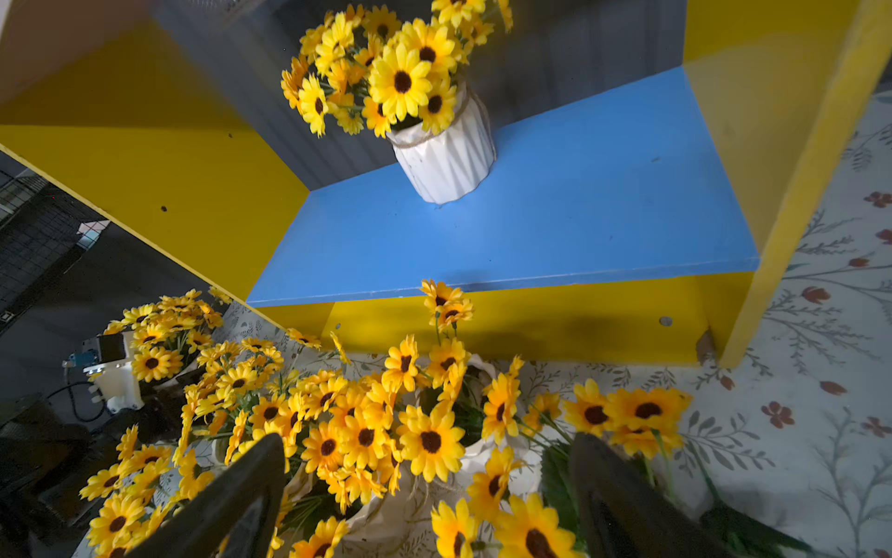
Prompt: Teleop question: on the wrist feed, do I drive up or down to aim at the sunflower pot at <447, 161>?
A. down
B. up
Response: B

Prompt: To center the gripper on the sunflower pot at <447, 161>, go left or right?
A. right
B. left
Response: A

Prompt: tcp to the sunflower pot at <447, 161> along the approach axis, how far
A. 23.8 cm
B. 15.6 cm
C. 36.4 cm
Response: A

